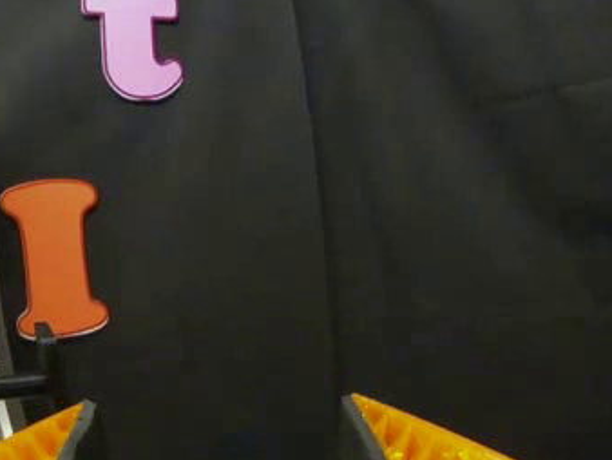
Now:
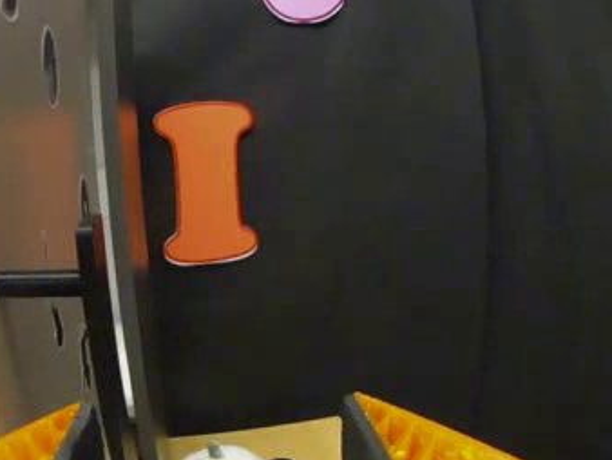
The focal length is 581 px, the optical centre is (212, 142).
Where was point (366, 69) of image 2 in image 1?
[204, 145]
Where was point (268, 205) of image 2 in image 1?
[116, 279]
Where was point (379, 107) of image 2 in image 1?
[216, 180]
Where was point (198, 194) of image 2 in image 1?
[46, 271]
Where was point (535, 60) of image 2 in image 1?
[366, 130]
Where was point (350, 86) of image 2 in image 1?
[188, 160]
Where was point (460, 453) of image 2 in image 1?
on the gripper
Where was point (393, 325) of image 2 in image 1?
[246, 386]
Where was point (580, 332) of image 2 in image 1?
[431, 377]
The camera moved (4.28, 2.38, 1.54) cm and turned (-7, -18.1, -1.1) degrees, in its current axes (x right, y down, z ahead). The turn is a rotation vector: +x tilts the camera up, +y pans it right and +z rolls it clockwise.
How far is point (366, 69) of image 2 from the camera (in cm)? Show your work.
Same point in image 1: (204, 145)
Lens distortion: too large to triangulate
Estimated depth ≈ 97.9 cm
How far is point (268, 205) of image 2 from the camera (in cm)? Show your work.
Same point in image 1: (116, 279)
Lens distortion: too large to triangulate
Estimated depth ≈ 95.9 cm
